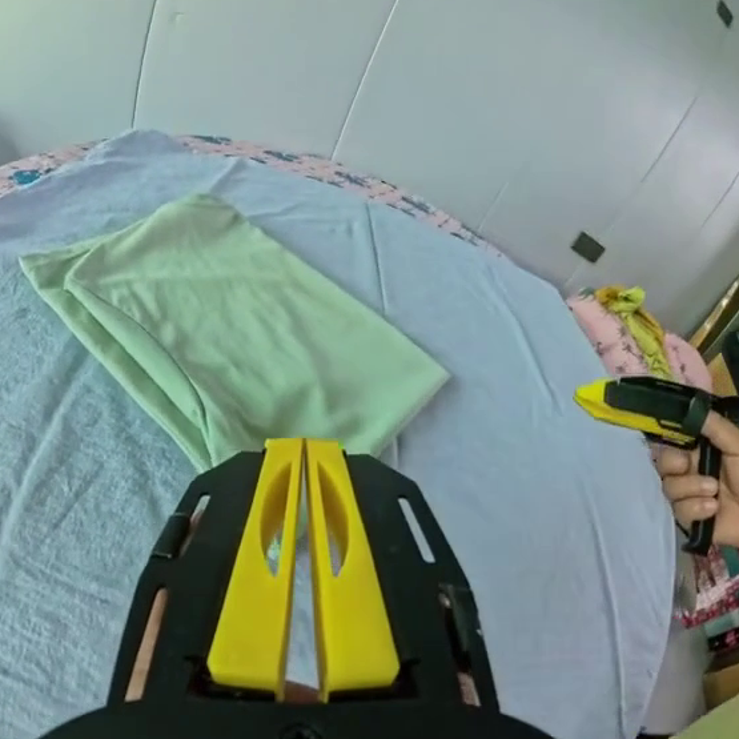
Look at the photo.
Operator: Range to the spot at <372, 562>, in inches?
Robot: 3.0 inches
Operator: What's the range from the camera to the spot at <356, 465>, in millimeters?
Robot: 108 millimeters
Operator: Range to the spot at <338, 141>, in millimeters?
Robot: 1059 millimeters
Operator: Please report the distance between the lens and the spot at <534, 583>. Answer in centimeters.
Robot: 31.4 centimeters
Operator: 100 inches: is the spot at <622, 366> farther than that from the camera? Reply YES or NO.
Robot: NO
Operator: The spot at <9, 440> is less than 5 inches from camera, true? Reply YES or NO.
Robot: NO
